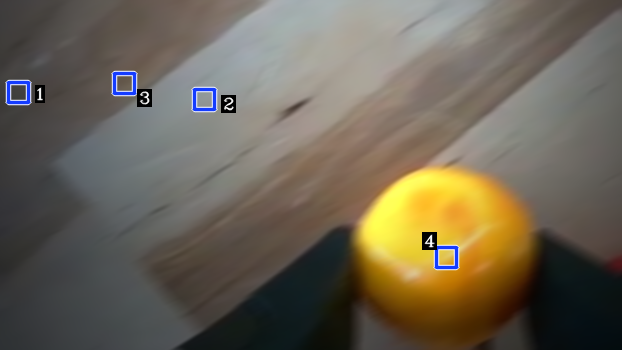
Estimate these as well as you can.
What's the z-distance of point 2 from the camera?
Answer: 108mm
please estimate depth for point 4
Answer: 87mm
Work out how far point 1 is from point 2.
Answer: 31mm
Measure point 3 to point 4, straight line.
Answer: 64mm
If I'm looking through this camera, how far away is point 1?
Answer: 105mm
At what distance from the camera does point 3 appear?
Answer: 106mm
